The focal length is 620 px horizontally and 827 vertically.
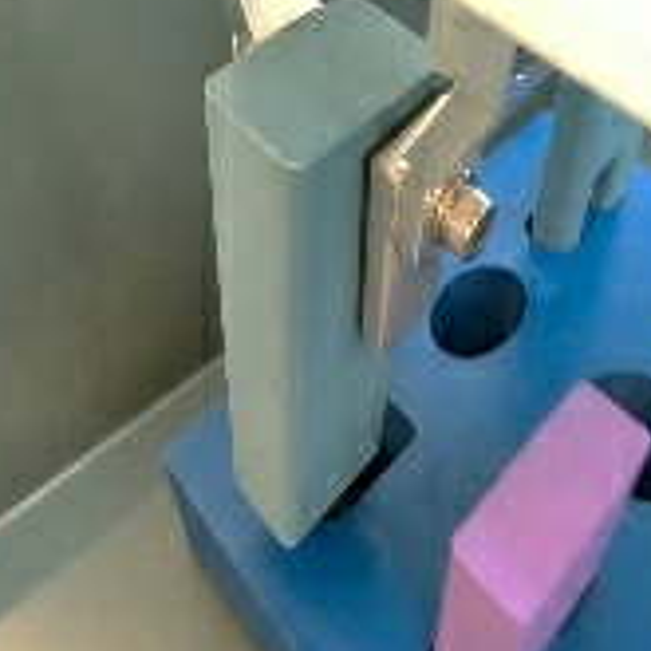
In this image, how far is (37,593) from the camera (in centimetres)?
23.7

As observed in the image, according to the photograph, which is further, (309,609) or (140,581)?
(140,581)

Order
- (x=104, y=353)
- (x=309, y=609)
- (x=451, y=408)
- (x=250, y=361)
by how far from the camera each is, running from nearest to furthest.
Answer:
(x=250, y=361) < (x=309, y=609) < (x=451, y=408) < (x=104, y=353)

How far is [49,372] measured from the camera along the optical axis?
255mm

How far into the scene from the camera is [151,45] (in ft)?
0.822

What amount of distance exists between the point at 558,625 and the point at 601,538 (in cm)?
2.7

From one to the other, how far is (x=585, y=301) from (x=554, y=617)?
119 mm

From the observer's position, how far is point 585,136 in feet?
0.755

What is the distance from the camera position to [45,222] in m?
0.241

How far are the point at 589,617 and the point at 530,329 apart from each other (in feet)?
0.288

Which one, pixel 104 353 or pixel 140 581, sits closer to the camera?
pixel 140 581

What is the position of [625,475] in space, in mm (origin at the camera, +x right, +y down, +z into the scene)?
(69, 26, 140)

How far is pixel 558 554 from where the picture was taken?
0.130 m

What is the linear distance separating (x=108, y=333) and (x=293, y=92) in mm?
179

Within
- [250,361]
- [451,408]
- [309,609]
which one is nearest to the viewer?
[250,361]

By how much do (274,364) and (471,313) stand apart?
15.2cm

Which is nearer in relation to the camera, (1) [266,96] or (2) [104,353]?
(1) [266,96]

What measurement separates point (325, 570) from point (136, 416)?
133mm

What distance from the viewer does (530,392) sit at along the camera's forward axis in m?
0.219

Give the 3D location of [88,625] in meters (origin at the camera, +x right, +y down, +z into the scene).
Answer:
(-0.091, 0.087, 0.230)

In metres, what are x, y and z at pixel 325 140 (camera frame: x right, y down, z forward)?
(0.000, -0.024, 0.108)

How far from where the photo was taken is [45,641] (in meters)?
0.227

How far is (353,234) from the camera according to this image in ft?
0.404
